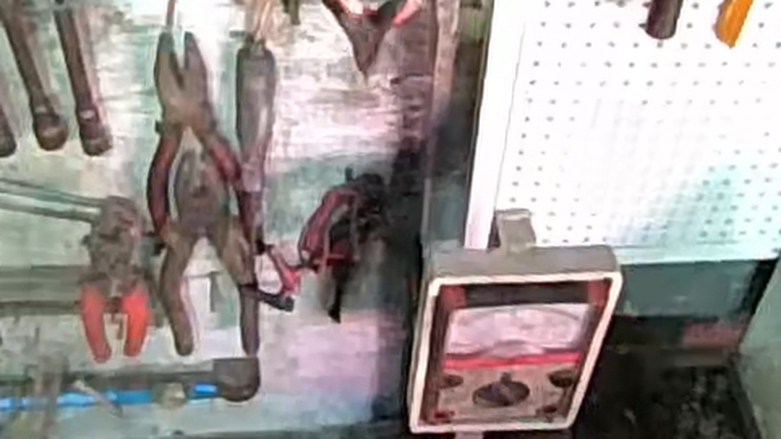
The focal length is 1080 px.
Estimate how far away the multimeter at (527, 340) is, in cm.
72.7
